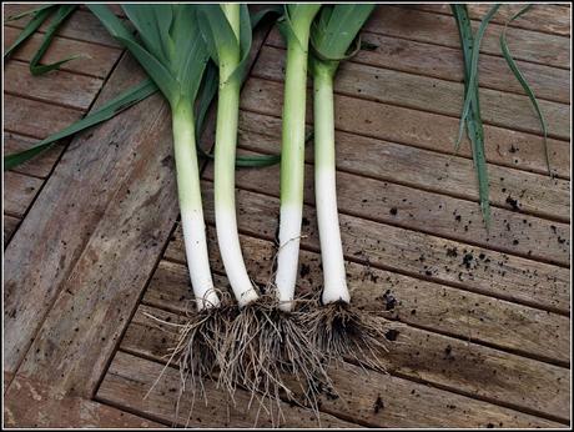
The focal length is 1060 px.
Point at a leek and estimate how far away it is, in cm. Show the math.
Pixel: (181, 90)
Opposite edges: (159, 8), (211, 371)
Apparent span = √((211 − 159)² + (371 − 8)²) = 367 px
Actual span ≈ 43.0 cm
Depth = focal length × actual span ÷ apparent span = 1060 × 43.0 ÷ 367 = 124.2 cm
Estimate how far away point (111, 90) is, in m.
1.365
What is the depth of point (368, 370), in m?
1.143
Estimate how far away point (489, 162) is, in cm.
126.5
